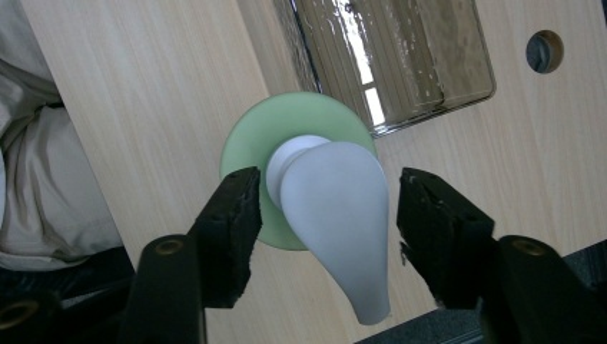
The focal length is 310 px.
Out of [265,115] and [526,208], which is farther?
[526,208]

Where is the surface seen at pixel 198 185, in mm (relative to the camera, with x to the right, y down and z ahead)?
(-109, 15, 324)

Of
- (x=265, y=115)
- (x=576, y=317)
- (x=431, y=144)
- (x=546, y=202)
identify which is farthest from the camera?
(x=546, y=202)

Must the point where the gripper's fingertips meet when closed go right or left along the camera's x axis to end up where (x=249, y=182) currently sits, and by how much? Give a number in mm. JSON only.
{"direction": "left", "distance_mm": 24}

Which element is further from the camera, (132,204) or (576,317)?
(132,204)

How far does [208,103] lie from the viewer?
1.042 ft

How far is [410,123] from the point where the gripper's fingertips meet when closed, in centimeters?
18.0

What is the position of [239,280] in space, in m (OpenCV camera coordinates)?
(-0.016, 0.027, 0.077)

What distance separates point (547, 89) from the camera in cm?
36.5

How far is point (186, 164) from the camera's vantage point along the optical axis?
12.61 inches

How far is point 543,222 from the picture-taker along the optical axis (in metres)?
0.375

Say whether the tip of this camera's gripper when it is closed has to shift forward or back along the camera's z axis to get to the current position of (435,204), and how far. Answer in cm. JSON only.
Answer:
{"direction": "back", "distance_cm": 3.4}

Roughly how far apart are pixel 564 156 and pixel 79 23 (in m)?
0.551

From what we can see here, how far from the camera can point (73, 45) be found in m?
0.297

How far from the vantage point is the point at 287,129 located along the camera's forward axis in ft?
0.485

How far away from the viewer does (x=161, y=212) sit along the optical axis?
32.1 cm

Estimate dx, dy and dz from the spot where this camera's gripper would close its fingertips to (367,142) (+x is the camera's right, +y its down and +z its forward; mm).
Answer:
(24, -21, 45)

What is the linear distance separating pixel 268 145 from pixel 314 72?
5.09 inches

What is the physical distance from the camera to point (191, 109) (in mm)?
316

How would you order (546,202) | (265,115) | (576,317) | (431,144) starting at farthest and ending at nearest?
(546,202) → (431,144) → (265,115) → (576,317)

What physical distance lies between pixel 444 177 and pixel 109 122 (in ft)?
1.189

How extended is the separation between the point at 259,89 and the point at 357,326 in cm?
28.9

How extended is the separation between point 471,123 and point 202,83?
30.0 cm

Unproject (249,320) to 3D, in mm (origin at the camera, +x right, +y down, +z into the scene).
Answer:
(-59, 165, 344)

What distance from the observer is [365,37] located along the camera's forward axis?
0.331 meters

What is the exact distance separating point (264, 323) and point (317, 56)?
29.7 cm
